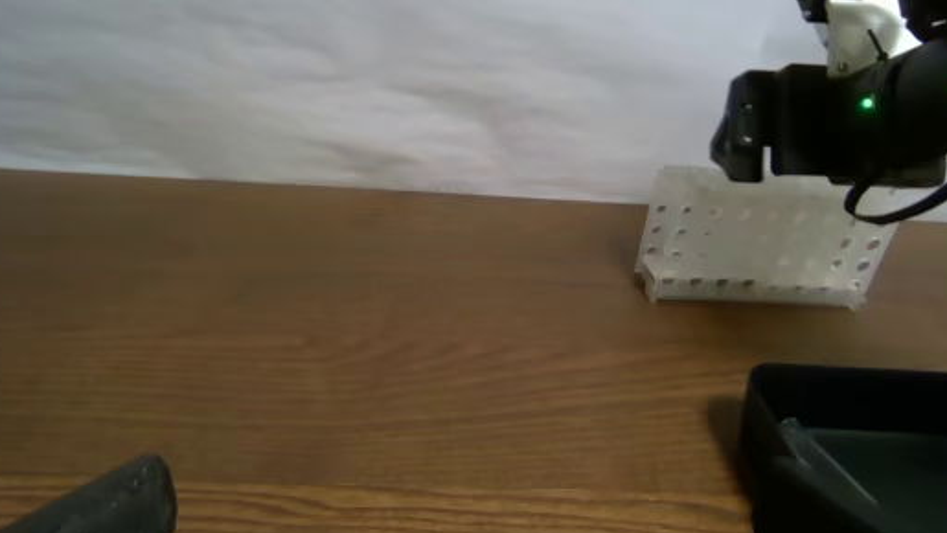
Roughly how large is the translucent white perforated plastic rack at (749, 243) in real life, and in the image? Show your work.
Real size ~ 18.8 cm
Edges: (643, 233), (889, 242)
Apparent size = sqrt((889 - 643)**2 + (242 - 233)**2) = 246 px
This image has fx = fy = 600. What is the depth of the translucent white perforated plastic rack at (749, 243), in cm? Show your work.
Distance = focal length * real size / apparent size = 600 * 18.8 / 246 = 45.9 cm
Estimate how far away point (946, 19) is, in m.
0.274
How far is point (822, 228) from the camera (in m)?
0.451
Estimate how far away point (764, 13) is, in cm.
54.6
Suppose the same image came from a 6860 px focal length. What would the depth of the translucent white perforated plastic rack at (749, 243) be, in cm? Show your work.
Distance = focal length * real size / apparent size = 6860 * 18.8 / 246 = 524.3 cm
